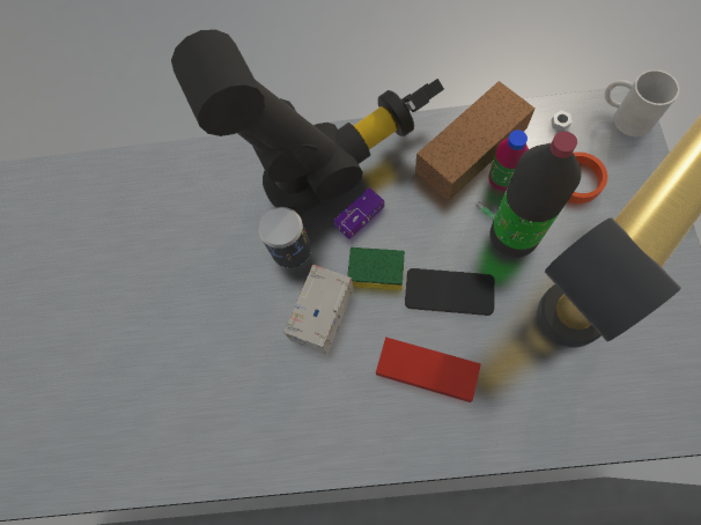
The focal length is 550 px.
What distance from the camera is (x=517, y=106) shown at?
1.003 metres

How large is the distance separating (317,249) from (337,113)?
3.668 ft

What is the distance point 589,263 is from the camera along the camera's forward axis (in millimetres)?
517

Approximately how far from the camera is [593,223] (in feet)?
3.245

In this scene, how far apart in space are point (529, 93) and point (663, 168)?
1.499 meters

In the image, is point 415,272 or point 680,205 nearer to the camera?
point 680,205

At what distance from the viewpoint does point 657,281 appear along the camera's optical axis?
1.646ft

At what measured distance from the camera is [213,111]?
70.0 cm

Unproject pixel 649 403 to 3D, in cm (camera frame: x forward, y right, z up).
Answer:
(88.1, 47.8, -22.5)

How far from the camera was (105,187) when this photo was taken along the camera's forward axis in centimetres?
108.8

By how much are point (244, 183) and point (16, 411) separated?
566 mm

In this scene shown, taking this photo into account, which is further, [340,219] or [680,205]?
[340,219]

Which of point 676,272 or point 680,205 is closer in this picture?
point 680,205

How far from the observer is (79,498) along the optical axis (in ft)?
2.938

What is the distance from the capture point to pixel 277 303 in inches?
38.67

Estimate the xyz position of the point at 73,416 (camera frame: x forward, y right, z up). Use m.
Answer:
(0.941, -0.474, -0.264)

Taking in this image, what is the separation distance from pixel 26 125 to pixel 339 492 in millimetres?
1758
